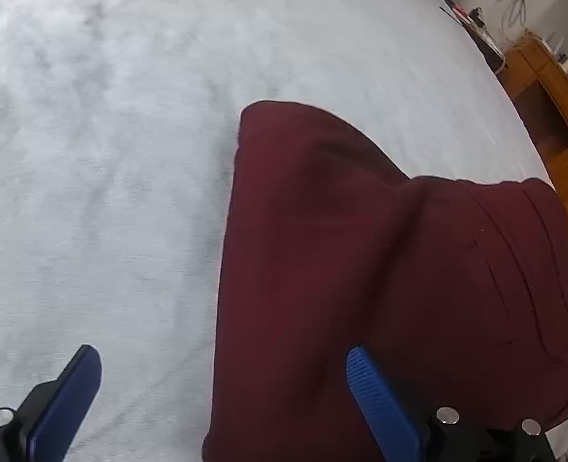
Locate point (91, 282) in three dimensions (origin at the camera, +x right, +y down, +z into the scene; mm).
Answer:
(-105, 28, 161)

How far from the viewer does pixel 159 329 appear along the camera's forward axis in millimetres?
168

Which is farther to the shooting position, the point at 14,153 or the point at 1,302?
the point at 14,153

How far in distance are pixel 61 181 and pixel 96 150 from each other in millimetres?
35

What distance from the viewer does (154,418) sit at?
0.149m

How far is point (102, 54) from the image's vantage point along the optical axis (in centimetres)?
24.6

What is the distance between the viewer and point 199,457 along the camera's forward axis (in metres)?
0.152

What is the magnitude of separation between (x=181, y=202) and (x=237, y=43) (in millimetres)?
245

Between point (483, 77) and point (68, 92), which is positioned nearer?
point (68, 92)

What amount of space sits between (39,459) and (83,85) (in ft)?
0.875

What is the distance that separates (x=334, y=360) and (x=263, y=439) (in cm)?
4.6

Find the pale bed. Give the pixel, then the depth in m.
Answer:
[33,155], 0.175 m

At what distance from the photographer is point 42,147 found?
18.1cm

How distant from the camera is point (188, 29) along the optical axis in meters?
0.323

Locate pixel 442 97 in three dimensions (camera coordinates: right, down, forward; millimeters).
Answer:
(289, -235, 515)

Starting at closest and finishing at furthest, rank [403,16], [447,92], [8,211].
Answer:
1. [8,211]
2. [447,92]
3. [403,16]

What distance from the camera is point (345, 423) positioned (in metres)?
0.125

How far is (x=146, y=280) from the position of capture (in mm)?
176
